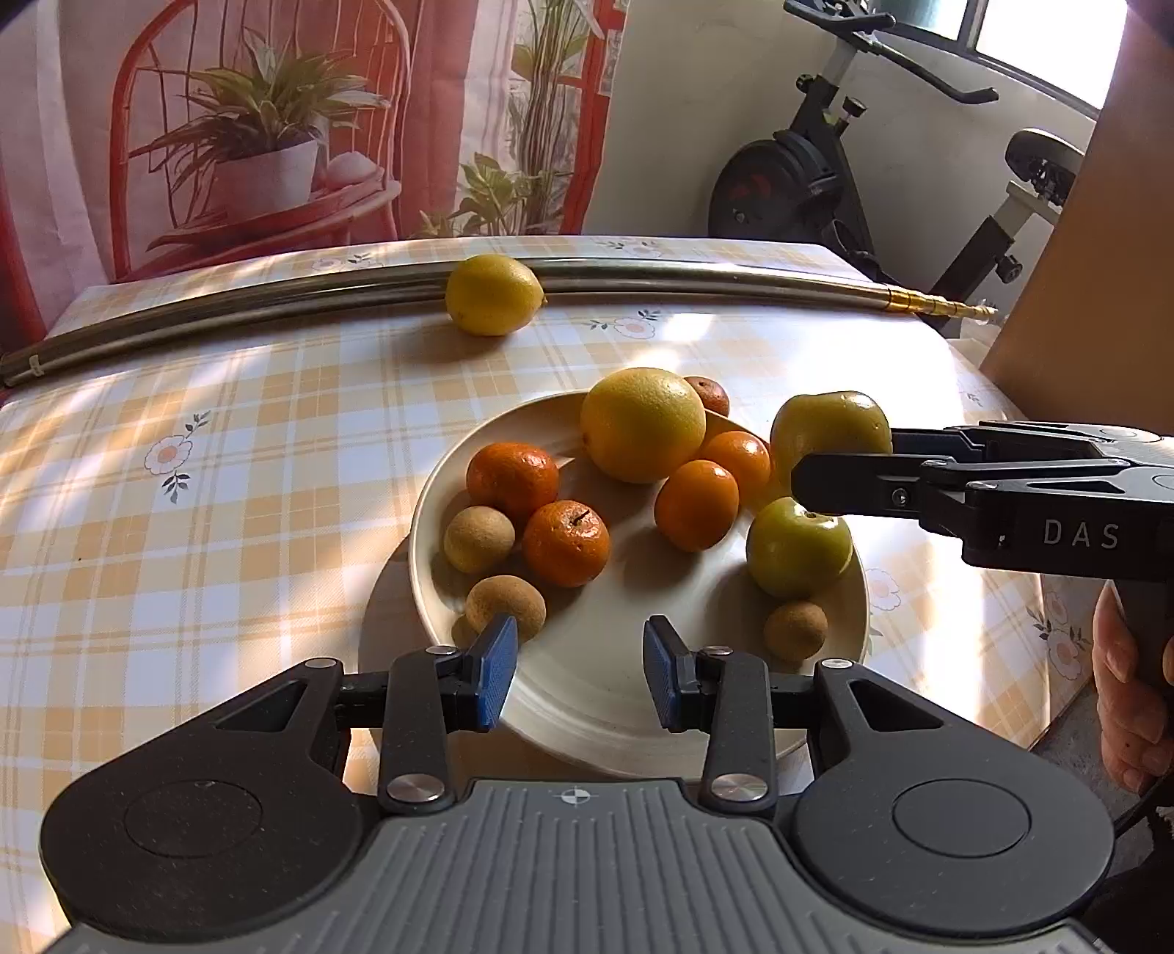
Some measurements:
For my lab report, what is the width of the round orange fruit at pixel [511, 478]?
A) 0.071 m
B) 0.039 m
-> B) 0.039 m
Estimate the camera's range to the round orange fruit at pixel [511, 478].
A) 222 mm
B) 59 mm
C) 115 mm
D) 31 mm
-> A) 222 mm
